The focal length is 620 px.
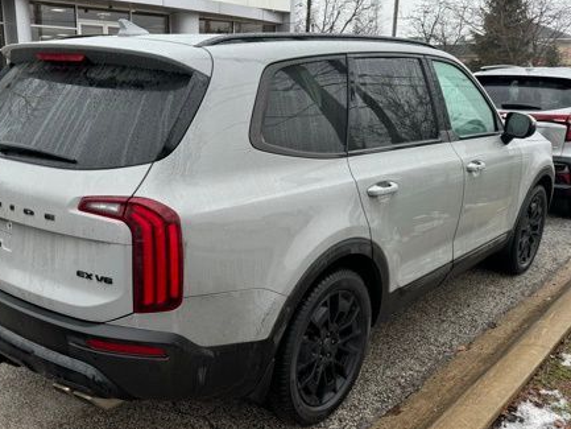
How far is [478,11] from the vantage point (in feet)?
129

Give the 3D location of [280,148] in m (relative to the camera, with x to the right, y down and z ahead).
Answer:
(-0.02, -0.27, 2.55)

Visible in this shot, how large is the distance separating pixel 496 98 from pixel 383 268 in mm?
4788

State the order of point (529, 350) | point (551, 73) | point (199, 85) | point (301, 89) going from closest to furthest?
point (199, 85) → point (301, 89) → point (529, 350) → point (551, 73)

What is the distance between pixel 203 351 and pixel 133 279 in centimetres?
41

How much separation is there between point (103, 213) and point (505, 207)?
324 centimetres

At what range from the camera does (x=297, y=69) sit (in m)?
2.74

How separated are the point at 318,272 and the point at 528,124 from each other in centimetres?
251

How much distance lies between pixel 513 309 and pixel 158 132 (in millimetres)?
3232

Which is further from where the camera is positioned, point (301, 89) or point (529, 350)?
point (529, 350)

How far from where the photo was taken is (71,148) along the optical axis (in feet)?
7.45

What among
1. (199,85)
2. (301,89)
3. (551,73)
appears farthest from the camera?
(551,73)

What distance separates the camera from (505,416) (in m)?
3.04

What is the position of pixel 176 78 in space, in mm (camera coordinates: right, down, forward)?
(-408, -505, 2303)

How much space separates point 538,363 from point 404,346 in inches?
29.5

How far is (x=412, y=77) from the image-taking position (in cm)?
359

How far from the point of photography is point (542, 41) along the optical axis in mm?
34111

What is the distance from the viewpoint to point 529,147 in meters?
4.81

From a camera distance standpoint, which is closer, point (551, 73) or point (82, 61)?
point (82, 61)

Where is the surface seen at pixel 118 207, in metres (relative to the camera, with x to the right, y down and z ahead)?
(-0.57, -0.02, 2.06)

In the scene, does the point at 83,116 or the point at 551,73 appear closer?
the point at 83,116

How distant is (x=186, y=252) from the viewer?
6.92ft

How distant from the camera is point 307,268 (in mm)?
2559
